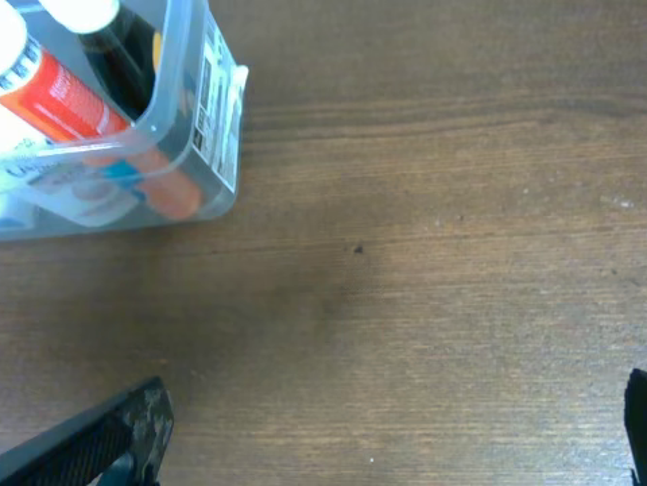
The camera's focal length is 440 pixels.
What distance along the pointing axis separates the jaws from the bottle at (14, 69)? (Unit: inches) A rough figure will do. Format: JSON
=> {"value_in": 3}
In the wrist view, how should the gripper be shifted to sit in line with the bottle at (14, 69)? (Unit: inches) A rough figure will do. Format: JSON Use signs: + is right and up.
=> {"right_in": -5, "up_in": 2}
